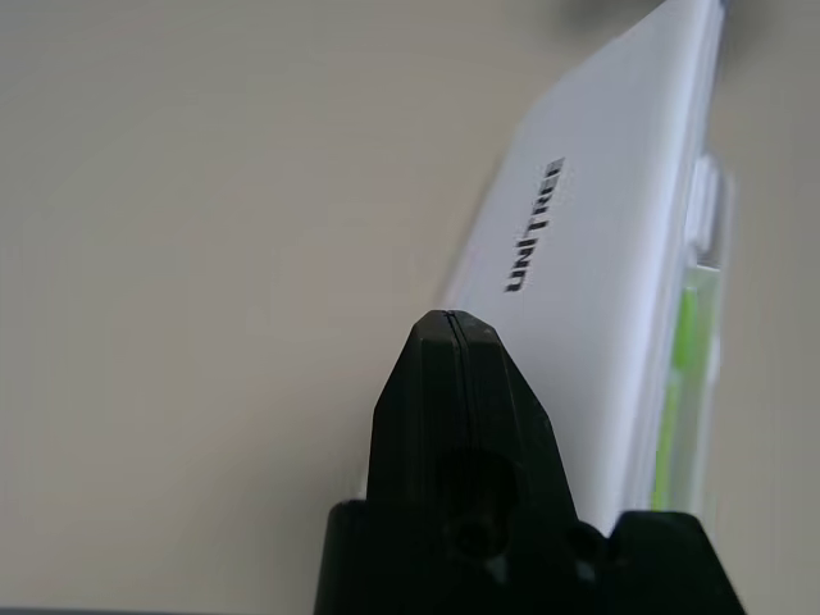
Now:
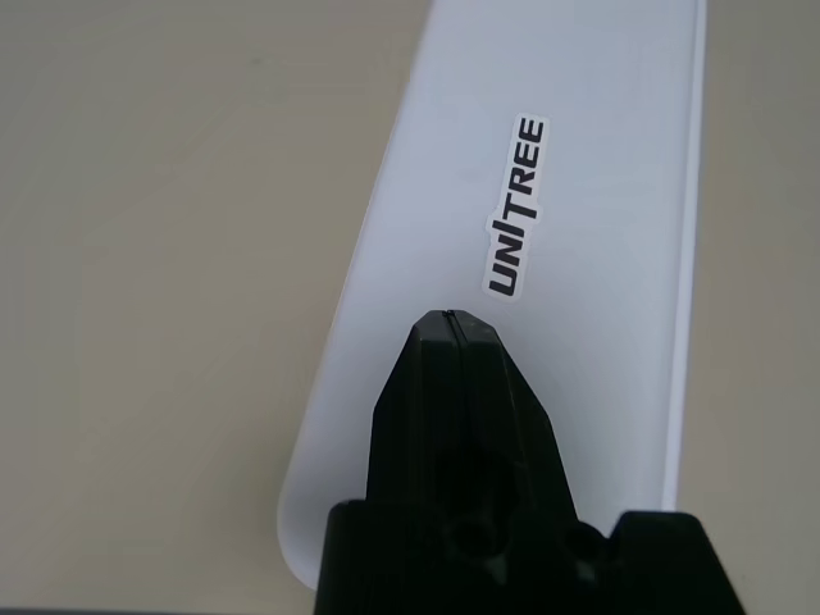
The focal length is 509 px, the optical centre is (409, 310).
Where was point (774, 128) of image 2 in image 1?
[794, 287]
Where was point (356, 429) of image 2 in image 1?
hidden
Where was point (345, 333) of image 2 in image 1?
hidden
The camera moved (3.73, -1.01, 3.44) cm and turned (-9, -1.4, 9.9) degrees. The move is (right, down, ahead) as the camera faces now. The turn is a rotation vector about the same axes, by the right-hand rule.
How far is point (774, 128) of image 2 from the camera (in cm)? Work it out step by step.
Same point in image 1: (794, 287)
Lens distortion: small
Without the rotation = (794, 287) rotated by (9, 1.4, -9.9) degrees = (809, 134)
Disparity in x = 809 − 774 = 35 px
Pixels from centre = 809 − 409 = 400 px
Depth = (focal length × move right − pixels from centre × move ahead) ÷ disparity = (509 × 3.73 − 400 × 3.44) ÷ 35 = (1898.57 − 1376) ÷ 35 = 522.57 ÷ 35 = 14.9 cm
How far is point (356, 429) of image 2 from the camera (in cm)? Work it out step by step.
Same point in image 1: hidden, so can't triangulate
Estimated depth ≈ 12.0 cm
